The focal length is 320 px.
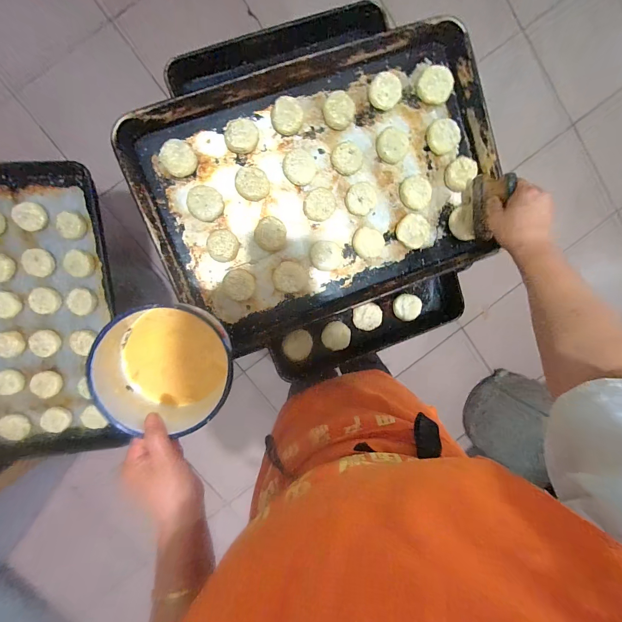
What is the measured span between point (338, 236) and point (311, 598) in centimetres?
52.4

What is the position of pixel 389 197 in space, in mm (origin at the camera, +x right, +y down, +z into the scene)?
(148, -213, 600)

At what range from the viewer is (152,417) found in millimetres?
357

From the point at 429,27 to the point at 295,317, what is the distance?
537 millimetres

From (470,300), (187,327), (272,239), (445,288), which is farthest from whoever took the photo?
(470,300)

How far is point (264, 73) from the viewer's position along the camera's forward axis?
20.09 inches

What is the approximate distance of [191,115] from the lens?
0.53 m

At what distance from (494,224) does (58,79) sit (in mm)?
1471

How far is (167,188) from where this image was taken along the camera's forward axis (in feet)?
1.81

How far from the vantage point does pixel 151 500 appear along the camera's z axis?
34.8cm

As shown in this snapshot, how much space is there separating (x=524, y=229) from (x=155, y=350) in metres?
0.51

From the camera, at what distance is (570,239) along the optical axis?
1.34 m

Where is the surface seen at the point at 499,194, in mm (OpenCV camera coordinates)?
(283, -174, 479)

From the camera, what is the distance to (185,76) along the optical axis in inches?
21.61

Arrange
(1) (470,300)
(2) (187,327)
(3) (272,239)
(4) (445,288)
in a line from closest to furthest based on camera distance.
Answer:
(2) (187,327) → (3) (272,239) → (4) (445,288) → (1) (470,300)

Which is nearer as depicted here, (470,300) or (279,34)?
(279,34)

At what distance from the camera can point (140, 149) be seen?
0.52 m

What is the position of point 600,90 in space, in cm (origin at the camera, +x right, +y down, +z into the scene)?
(112.1, -85.4, 123.7)

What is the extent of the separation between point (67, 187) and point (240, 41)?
454mm

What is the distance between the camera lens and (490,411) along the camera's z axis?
1247mm

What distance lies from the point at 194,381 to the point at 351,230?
1.242 ft

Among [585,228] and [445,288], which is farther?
[585,228]

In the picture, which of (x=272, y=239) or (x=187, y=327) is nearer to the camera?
(x=187, y=327)
